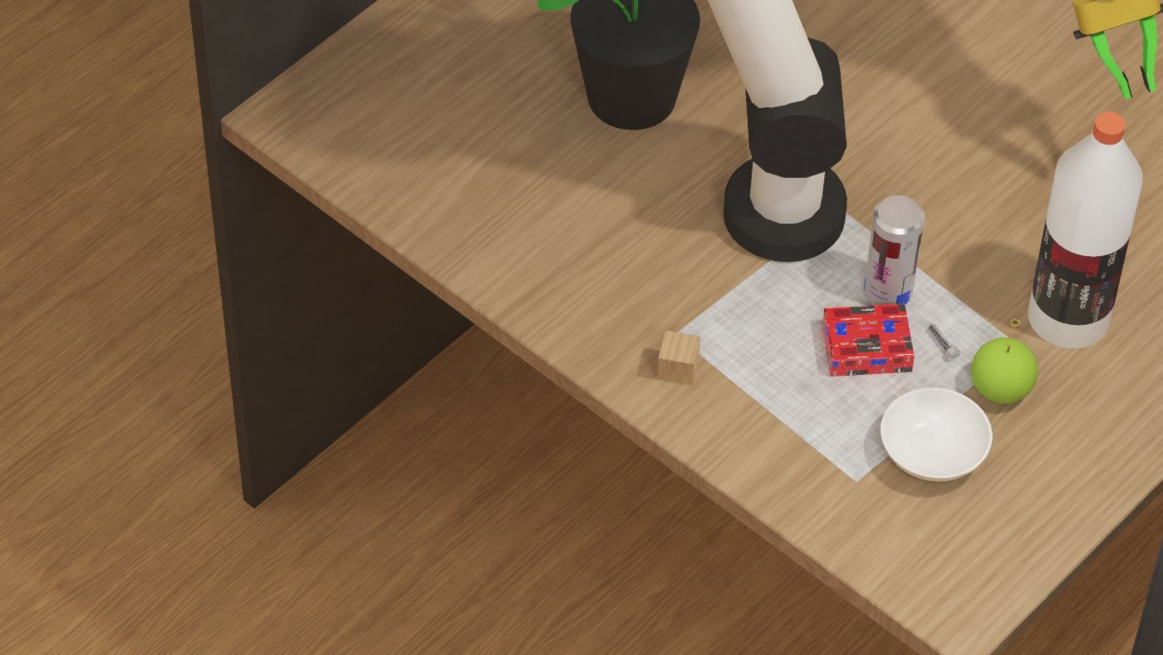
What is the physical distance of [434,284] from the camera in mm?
3617

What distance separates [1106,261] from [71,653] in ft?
4.803

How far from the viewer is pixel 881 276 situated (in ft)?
11.636

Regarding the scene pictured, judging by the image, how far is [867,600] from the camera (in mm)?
3367

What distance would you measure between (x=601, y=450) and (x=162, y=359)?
60.0 centimetres

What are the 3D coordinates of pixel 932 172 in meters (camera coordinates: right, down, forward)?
(0.387, -0.171, 3.710)

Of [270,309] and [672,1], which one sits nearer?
[672,1]

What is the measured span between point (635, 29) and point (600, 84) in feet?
0.239

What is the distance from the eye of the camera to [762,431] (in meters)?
3.490

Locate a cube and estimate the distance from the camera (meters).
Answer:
(679,357), 3.500 meters

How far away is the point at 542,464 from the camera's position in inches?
172.34

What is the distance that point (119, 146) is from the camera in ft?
15.412

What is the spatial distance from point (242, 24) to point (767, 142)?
606mm

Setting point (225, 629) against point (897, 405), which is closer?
point (897, 405)

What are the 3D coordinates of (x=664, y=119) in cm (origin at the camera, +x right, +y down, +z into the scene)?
(9.3, -23.2, 375.1)

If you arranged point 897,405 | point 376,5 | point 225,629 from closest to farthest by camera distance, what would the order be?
1. point 897,405
2. point 376,5
3. point 225,629

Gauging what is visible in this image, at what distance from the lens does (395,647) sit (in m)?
4.202

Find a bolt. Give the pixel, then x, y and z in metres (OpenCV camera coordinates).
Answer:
[949, 348], at (0.387, 0.022, 3.542)

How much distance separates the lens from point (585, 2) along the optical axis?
145.04 inches
